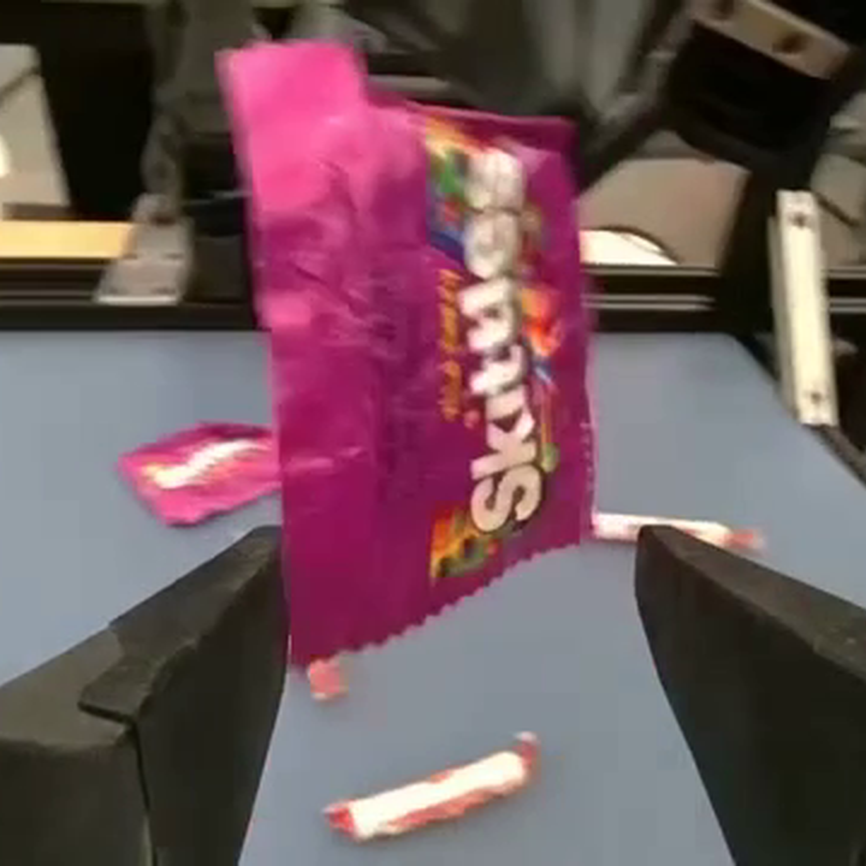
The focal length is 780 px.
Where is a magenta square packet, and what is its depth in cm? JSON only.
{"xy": [412, 196], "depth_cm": 9.4}
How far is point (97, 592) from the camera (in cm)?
34.5
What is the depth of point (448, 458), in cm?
10.4
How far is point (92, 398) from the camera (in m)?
0.460
